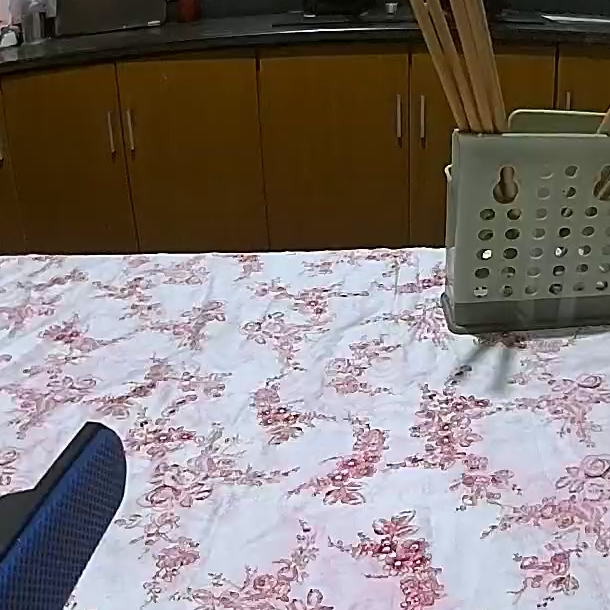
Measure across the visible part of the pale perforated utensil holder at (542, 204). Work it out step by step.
Actual span ~ 15.5 cm
Edges: (543, 328), (550, 111)
Span in pixels = sqrt((550 - 543)**2 + (328 - 111)**2) = 217 px
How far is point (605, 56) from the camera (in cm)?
147.0
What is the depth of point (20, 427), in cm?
31.4
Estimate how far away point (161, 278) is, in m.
0.502
